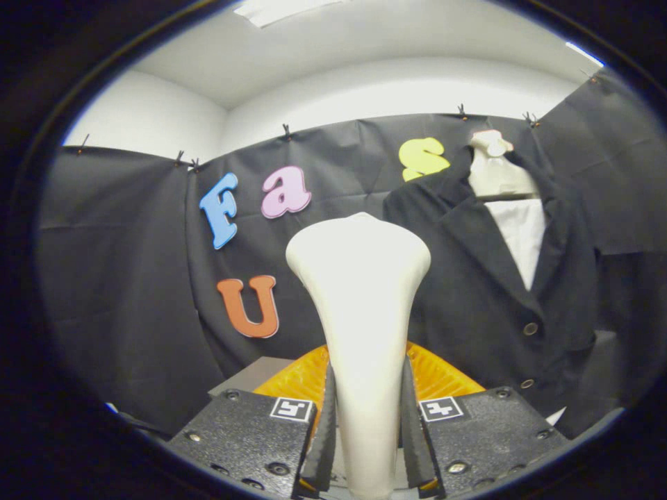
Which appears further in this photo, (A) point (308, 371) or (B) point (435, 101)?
(B) point (435, 101)

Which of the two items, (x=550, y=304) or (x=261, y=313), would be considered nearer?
(x=550, y=304)

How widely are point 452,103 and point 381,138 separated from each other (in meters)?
0.453

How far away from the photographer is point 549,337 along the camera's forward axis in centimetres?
18.1

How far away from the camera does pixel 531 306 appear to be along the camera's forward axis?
20.3 cm

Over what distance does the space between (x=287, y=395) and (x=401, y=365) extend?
0.062m

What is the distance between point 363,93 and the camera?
0.810 metres

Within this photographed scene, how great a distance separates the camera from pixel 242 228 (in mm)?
854

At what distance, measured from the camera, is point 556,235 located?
0.673 feet

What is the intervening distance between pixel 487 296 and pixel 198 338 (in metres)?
1.112

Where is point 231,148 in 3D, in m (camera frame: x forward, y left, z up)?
(1.080, 0.631, 0.666)

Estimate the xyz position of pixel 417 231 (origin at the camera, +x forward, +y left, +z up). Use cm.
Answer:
(29.6, -11.6, 3.0)

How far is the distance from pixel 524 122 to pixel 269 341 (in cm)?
167.5

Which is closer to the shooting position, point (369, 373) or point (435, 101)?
point (369, 373)

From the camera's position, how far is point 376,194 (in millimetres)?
741

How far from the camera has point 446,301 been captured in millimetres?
255

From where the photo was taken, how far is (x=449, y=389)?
0.069 meters

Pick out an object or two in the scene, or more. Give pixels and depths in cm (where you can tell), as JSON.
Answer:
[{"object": "pale mannequin torso", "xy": [496, 173], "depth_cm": 27.2}, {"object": "dark jacket", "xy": [476, 278], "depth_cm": 24.3}, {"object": "white garment steamer", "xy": [360, 305]}]
